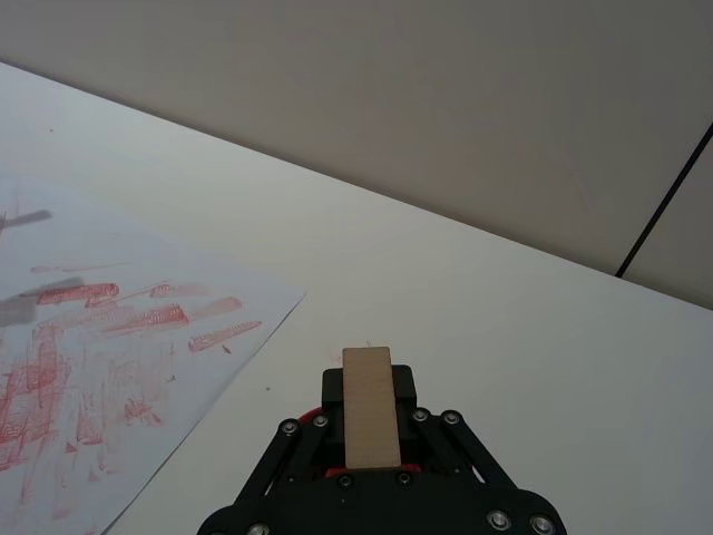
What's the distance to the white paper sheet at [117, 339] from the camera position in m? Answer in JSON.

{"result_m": 0.235}

